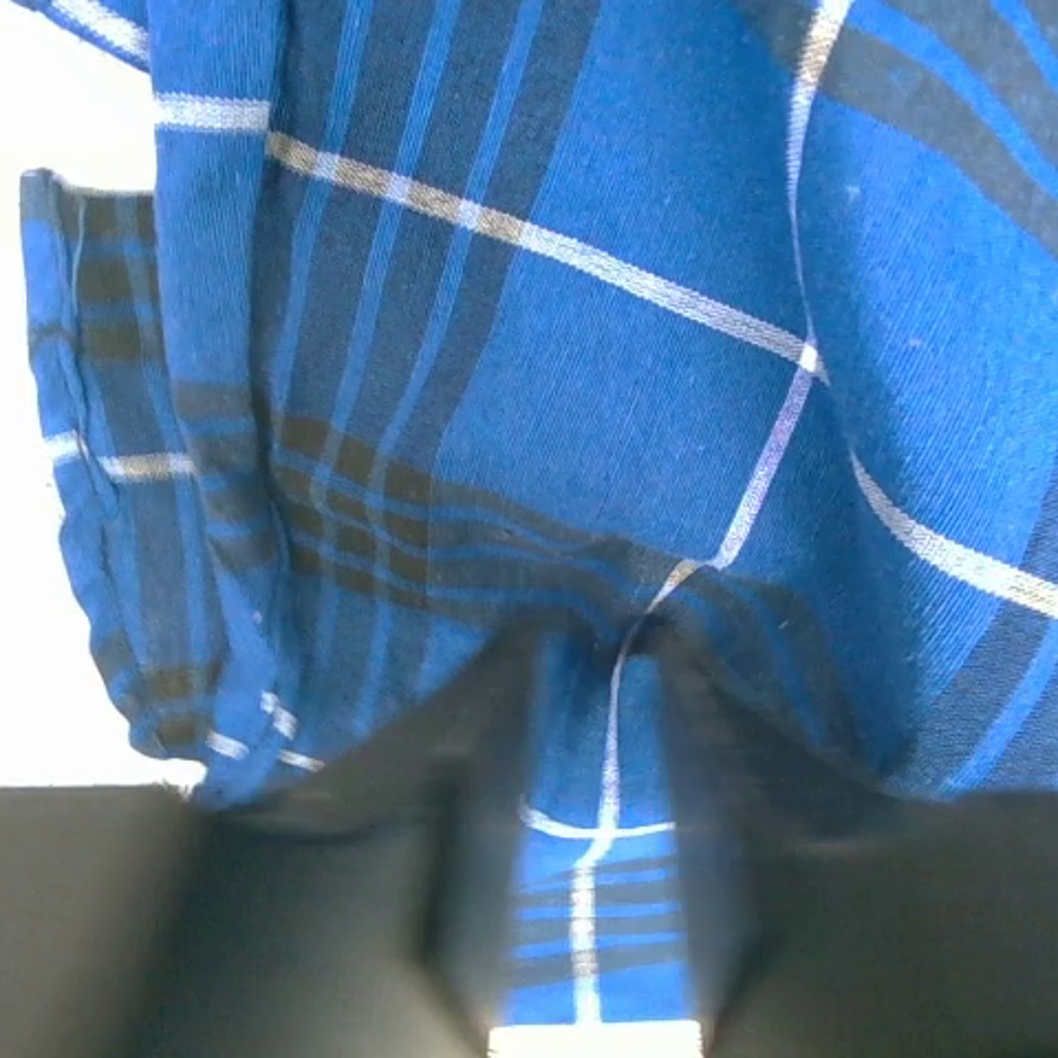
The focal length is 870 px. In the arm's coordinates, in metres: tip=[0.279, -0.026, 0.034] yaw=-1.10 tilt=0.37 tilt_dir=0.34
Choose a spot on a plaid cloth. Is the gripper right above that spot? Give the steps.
Plaid cloth: pixel (869, 340)
Going straight down, the gripper lands at: (591, 641)
Offset right in the image ≈ 0.031 m
Offset up in the image ≈ 0.059 m
Image right, in the arm's axes = (cos(yaw), sin(yaw)) = (cos(-1.10), sin(-1.10)) = (0.454, -0.891)
Image up, in the arm's axes = (-sin(yaw), cos(yaw)) = (0.891, 0.454)
Move = offset right × image right + offset up × image up = 0.031 × (0.454, -0.891) + 0.059 × (0.891, 0.454) = (0.067, -0.001) m
Goal = tip + move = (0.279, -0.026) + (0.067, -0.001) = (0.346, -0.027) m
Distance to move = √(0.067² + (-0.001)²) = 0.067 m
Lined up (within 0.02 m)? 0.067 ≥ 0.02, so no
